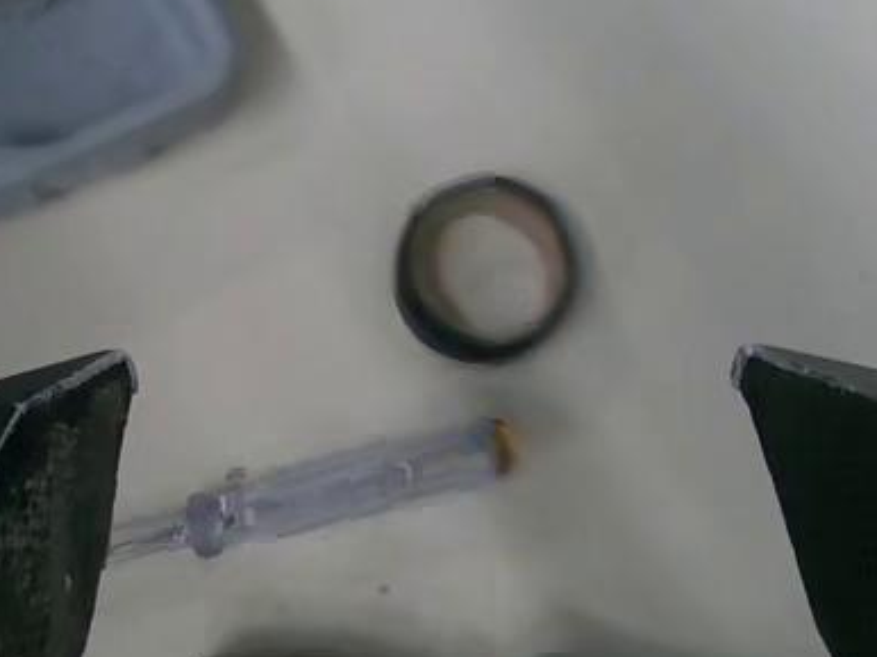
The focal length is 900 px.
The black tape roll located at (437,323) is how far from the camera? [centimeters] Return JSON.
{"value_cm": 20.2}
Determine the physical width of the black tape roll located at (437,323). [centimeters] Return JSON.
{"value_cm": 4.3}
